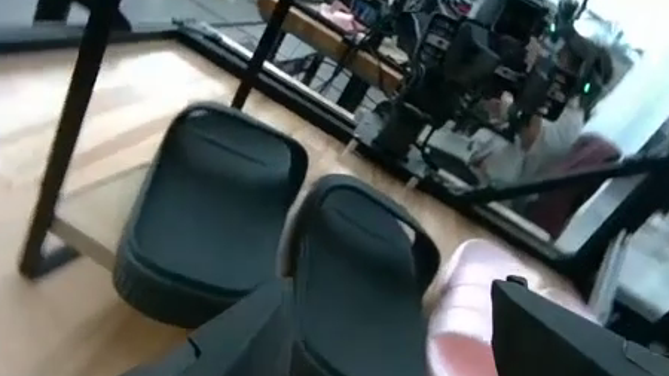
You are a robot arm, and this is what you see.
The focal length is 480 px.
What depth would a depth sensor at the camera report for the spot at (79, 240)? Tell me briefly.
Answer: Depth: 0.25m.
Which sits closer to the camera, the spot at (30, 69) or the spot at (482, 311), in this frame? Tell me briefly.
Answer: That would be the spot at (482, 311).
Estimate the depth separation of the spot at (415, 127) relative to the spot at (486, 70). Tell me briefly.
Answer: Around 0.19m deeper.
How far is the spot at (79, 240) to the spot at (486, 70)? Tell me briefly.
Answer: Around 0.45m, point to point.
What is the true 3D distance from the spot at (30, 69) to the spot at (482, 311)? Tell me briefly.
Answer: My estimate is 0.45m.
